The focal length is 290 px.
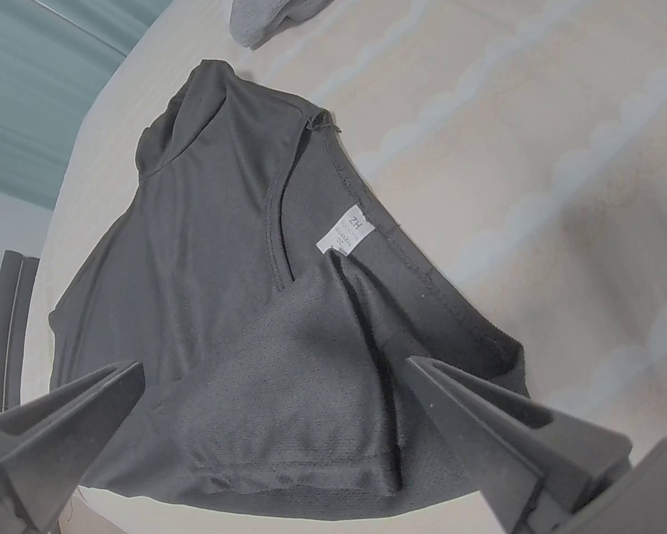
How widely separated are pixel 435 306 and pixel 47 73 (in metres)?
1.97

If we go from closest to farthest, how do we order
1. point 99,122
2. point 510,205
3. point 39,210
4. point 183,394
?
1. point 510,205
2. point 183,394
3. point 99,122
4. point 39,210

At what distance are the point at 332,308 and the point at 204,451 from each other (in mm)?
118

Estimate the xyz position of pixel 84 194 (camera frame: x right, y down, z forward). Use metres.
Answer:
(-0.557, -0.150, 0.475)

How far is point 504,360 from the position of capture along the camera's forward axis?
0.385 feet

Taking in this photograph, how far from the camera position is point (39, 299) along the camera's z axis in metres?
0.54

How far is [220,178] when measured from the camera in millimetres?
223

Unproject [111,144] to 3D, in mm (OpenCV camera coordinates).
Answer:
(-471, -255, 455)

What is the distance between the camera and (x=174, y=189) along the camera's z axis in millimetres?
256

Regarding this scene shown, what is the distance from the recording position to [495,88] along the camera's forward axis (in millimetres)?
134

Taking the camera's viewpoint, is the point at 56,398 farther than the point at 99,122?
No

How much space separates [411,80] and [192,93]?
0.797 ft

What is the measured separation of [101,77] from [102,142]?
1072mm

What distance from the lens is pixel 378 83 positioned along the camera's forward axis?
17.1 centimetres

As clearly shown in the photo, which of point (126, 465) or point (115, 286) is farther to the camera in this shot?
point (115, 286)

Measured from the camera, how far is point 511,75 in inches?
5.11

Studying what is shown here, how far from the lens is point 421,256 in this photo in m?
0.14

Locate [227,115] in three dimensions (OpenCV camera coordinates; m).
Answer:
(-0.096, -0.144, 0.233)

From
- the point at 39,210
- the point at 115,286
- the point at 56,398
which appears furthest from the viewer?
the point at 39,210

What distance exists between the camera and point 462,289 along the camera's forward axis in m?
0.13

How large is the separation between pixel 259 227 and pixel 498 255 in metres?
0.14

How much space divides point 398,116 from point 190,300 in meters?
0.20

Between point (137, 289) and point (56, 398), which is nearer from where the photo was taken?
point (56, 398)
